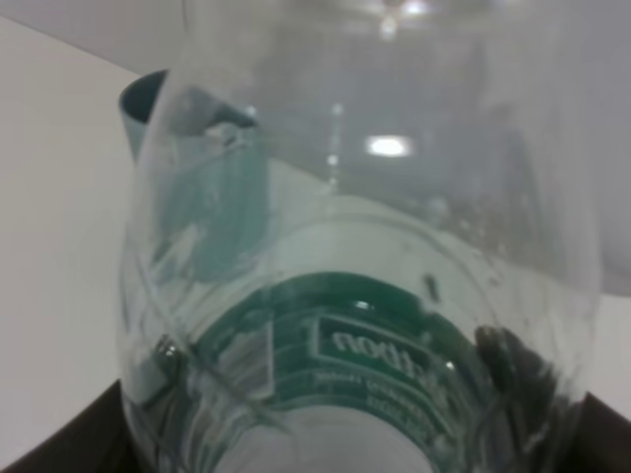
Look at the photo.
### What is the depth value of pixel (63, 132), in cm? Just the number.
48.7

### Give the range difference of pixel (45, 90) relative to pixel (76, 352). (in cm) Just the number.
25.3

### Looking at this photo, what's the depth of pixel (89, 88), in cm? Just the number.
55.3

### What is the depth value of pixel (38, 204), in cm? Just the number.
40.2

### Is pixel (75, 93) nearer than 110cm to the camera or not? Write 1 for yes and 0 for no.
1

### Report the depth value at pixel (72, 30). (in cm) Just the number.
53.5

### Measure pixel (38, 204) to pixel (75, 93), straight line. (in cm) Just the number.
18.3

